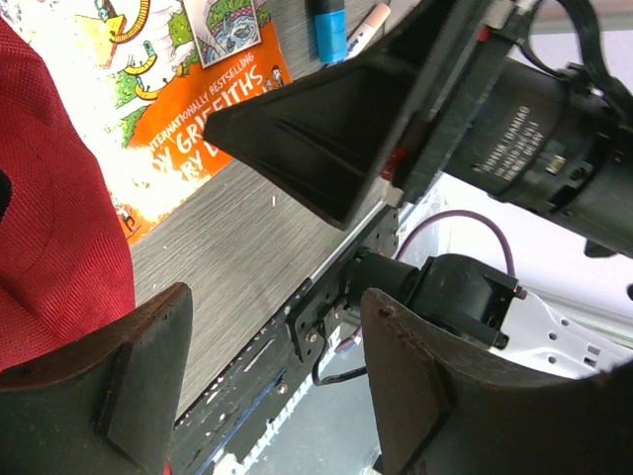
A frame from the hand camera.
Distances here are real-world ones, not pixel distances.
Straight-line distance, the spot at <73, 153> to the spot at <526, 361>? Answer: ~347 mm.
Straight-line distance, the spot at <236, 214> to the spot at <267, 189>? Answer: ~33 mm.
Straight-line distance, the spot at <81, 204> to the spot at <463, 243>? Answer: ~689 mm.
In this picture, how far from the camera is the spot at <267, 189>? Answer: ~305 mm.
Does the spot at <463, 243> or the spot at <419, 209> sit farther from the camera? Answer: The spot at <463, 243>.
Compare the depth of the spot at <81, 204> and the spot at <526, 361>; which is closer to the camera? Answer: The spot at <81, 204>.
Next: the spot at <73, 153> or the spot at <236, 214>, which is closer to the camera? Answer: The spot at <73, 153>.
